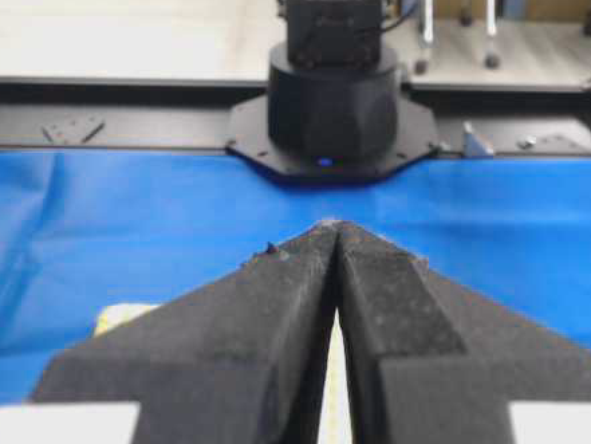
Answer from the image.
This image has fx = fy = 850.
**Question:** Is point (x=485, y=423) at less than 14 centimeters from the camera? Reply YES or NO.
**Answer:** YES

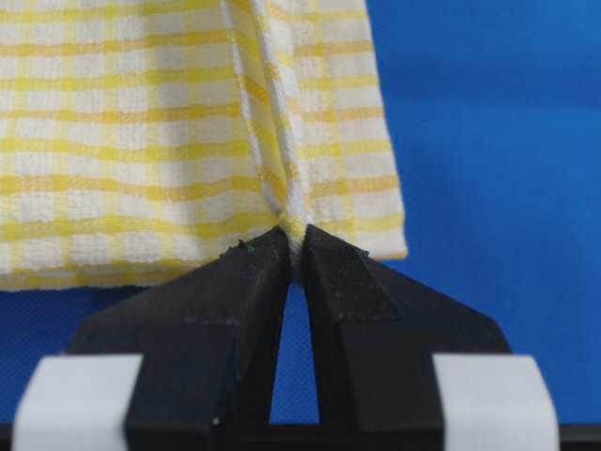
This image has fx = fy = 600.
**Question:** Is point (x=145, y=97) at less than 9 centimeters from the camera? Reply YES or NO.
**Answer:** NO

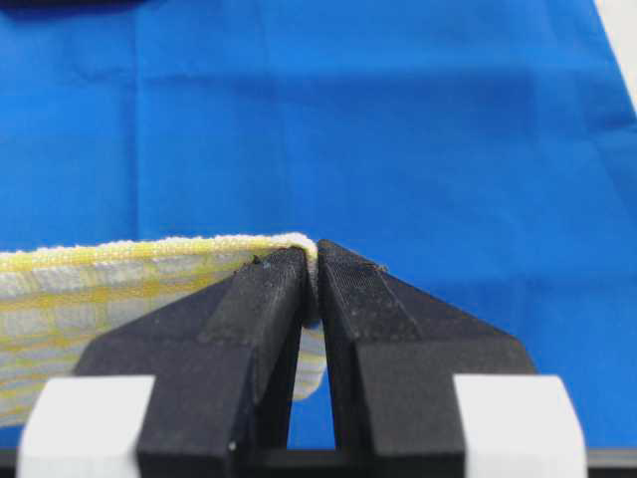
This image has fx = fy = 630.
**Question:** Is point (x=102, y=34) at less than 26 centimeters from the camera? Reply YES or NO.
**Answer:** NO

